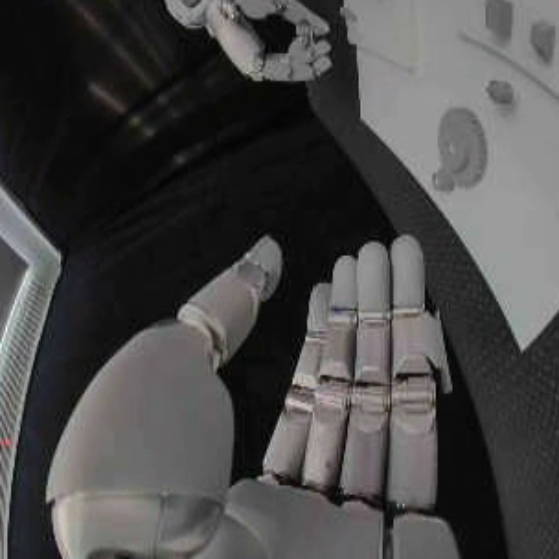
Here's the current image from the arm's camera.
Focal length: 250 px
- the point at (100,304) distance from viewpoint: 111.7 centimeters.
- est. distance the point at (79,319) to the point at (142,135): 90.2 centimeters.
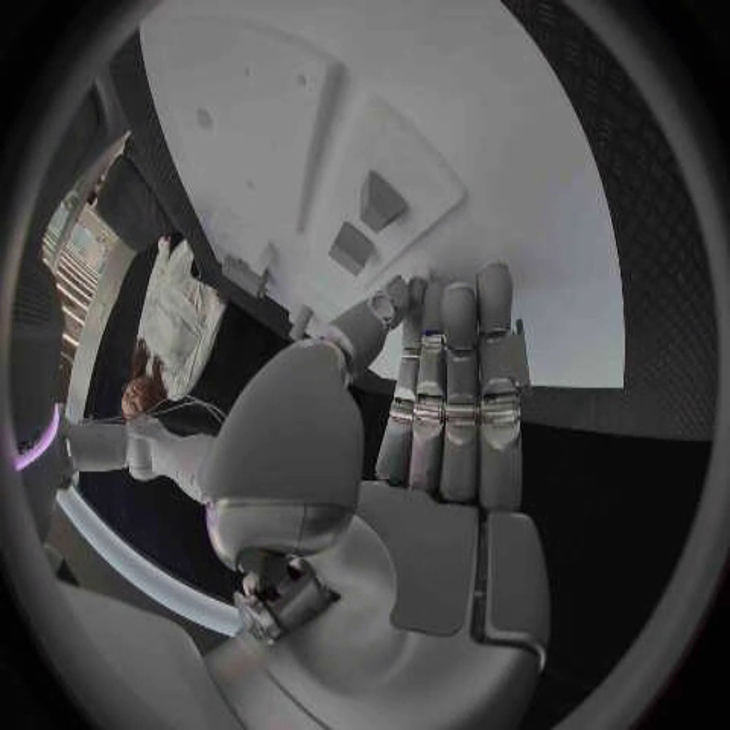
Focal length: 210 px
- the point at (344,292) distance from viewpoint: 19.9 centimeters.
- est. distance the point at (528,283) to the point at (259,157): 16.6 centimeters.
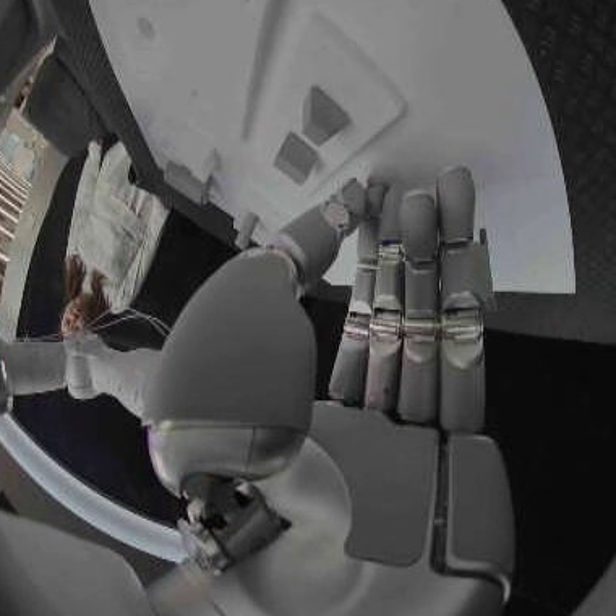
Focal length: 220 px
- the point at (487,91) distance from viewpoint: 4.9 centimeters.
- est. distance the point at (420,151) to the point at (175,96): 18.1 centimeters.
